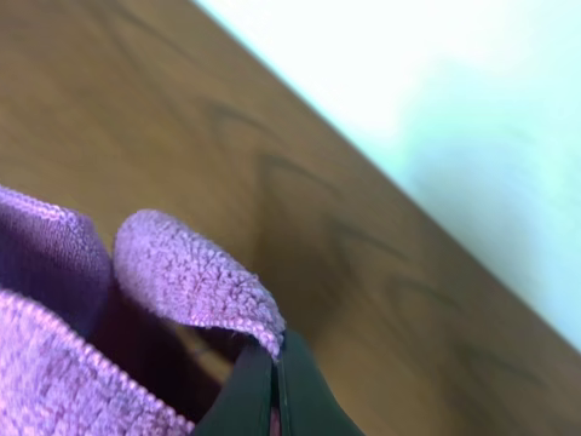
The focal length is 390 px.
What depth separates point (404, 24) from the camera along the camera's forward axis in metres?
0.376

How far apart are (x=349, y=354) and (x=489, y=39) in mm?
321

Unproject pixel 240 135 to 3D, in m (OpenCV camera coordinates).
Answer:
(-0.060, -0.097, 0.459)

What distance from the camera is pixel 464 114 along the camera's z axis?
0.398 metres

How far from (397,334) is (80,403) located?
0.381m

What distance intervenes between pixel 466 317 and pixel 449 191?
146 millimetres

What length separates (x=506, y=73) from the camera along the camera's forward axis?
0.352 m

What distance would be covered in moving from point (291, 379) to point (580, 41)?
36.3cm

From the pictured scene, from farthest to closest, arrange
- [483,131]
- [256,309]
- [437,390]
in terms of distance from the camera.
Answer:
[437,390] > [483,131] > [256,309]

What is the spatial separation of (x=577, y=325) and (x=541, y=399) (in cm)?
9.6

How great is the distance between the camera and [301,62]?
1.559 feet

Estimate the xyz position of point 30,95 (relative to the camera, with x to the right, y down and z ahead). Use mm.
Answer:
(-282, -133, 407)

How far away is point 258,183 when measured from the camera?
0.445 meters

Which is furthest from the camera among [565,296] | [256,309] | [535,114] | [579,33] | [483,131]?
[565,296]

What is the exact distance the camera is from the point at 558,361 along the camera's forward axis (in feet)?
1.566

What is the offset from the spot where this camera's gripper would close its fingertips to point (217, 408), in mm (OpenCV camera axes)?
(-6, -4, -34)

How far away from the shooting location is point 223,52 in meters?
0.490

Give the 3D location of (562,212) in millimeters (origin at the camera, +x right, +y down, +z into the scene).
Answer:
(267, -5, 399)

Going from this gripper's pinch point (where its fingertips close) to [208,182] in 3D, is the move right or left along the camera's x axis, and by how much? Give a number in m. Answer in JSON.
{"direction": "left", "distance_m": 0.085}

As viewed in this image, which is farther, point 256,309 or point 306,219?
point 306,219

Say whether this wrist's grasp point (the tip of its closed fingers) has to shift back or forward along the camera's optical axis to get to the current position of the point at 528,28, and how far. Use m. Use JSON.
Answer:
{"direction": "forward", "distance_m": 0.227}

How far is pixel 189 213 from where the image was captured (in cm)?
41.2

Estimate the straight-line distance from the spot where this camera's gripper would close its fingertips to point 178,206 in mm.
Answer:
340

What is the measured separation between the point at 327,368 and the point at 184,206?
22.3 cm

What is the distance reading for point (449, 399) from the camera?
425mm

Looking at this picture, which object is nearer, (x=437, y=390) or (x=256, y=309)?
(x=256, y=309)

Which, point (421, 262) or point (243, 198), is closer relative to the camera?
point (243, 198)
